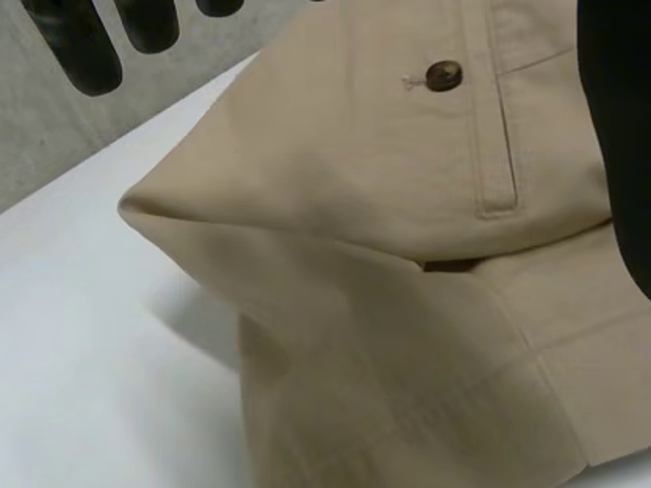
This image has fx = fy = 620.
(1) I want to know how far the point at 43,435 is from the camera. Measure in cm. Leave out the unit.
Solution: 26.9
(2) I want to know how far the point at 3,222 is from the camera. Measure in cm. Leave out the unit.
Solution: 54.6
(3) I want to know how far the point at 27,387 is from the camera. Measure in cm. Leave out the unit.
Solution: 30.3
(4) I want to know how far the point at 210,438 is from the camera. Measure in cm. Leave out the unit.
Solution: 23.2
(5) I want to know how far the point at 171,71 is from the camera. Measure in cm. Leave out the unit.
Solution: 66.6
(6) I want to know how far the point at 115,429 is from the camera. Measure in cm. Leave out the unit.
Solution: 25.5
